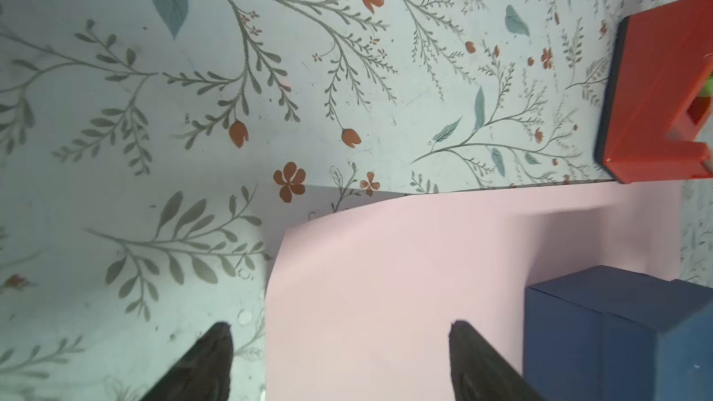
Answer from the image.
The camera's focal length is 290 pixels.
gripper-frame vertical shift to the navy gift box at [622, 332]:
6.6 cm down
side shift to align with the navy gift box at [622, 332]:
15.7 cm right
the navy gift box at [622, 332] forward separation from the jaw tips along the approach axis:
4.9 cm
